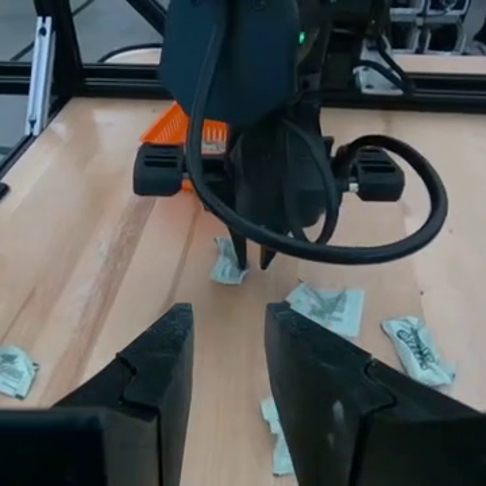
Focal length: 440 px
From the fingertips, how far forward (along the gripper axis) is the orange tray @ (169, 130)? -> 375 millimeters
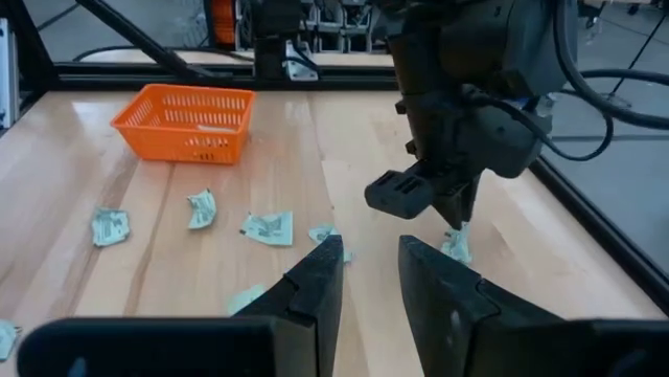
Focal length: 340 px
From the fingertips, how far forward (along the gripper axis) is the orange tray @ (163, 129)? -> 297 millimeters
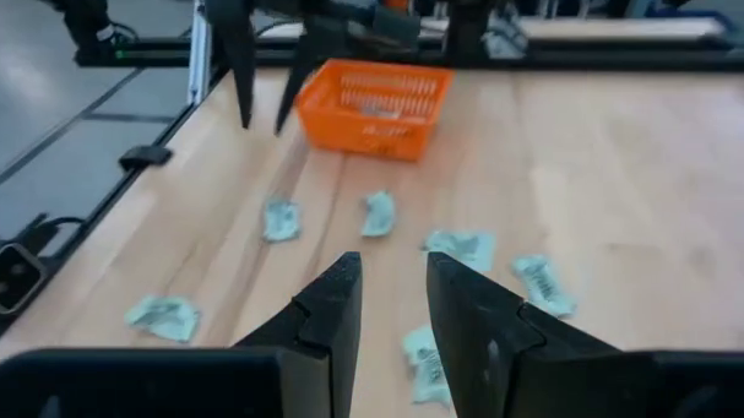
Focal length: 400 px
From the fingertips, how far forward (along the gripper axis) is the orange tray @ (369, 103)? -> 408 millimeters
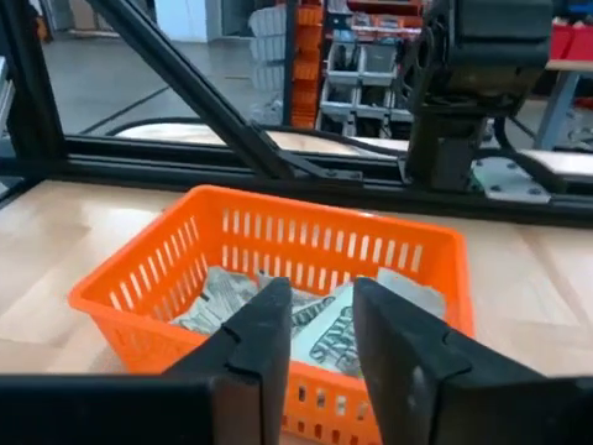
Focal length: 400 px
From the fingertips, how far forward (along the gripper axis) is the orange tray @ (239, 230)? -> 128 millimeters
